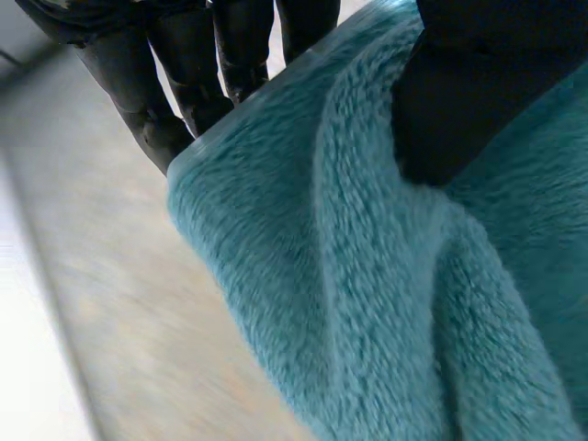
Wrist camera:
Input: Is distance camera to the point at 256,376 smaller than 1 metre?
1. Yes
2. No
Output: 1
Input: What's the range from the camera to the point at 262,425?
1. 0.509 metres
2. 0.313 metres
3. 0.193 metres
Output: 1
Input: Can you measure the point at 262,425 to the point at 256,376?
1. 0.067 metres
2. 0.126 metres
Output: 1
